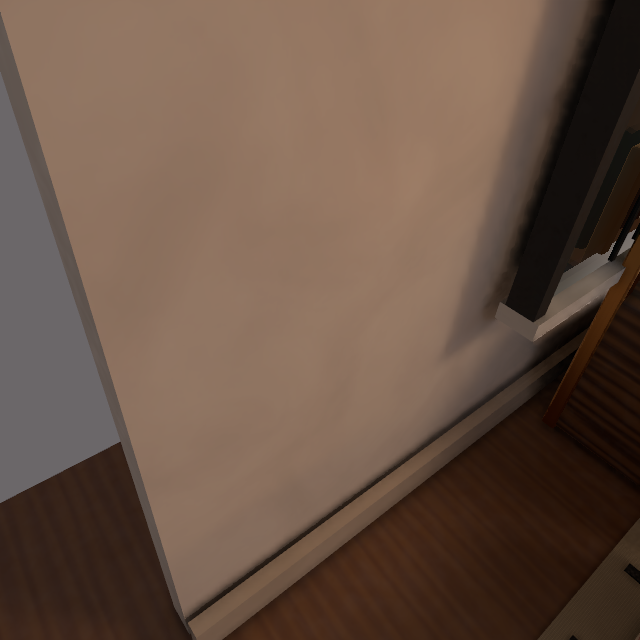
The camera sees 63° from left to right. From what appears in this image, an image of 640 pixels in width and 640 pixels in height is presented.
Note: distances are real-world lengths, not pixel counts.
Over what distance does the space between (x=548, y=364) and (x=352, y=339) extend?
1.192m

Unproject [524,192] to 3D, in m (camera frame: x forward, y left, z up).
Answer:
(1.167, -0.454, 0.283)

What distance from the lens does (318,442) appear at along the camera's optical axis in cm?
119.1

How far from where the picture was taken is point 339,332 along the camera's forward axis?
997 mm

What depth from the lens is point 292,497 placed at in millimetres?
1261

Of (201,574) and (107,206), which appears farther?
(201,574)

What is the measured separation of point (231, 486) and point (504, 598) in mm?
871

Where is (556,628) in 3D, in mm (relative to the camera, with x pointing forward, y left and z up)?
(1359, -611, -796)

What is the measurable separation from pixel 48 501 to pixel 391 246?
130.1cm

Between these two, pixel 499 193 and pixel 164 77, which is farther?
pixel 499 193

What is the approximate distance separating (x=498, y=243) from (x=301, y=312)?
1.909 ft

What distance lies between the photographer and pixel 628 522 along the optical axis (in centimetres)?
160.4

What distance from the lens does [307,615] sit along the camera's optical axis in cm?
135.9

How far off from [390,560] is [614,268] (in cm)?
101.4

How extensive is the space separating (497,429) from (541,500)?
0.280m

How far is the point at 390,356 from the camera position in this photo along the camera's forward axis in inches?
46.70

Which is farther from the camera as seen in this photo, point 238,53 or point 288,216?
point 288,216

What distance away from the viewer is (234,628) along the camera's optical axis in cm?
131.9

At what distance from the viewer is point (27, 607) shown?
1.340m

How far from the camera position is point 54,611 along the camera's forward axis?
52.59 inches

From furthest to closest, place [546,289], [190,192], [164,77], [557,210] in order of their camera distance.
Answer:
[546,289]
[557,210]
[190,192]
[164,77]

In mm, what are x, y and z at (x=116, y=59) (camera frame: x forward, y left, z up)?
(495, 191, 245)

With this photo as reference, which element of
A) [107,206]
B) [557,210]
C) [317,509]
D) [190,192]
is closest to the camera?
[107,206]
